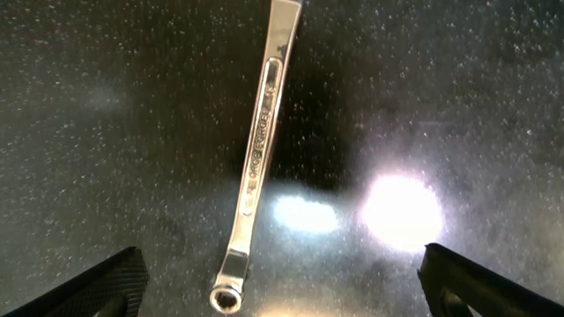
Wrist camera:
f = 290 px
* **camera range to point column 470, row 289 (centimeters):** 6.8
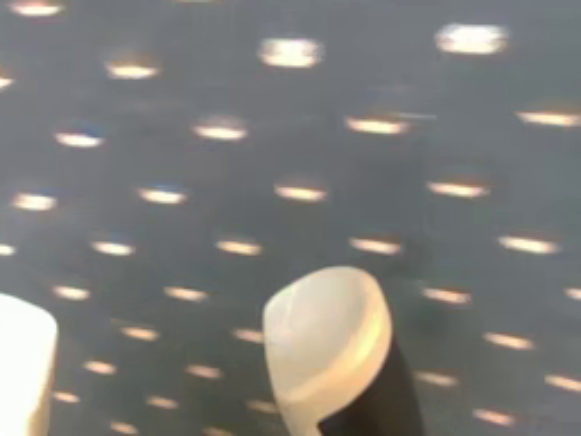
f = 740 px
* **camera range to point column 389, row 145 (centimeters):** 12.9
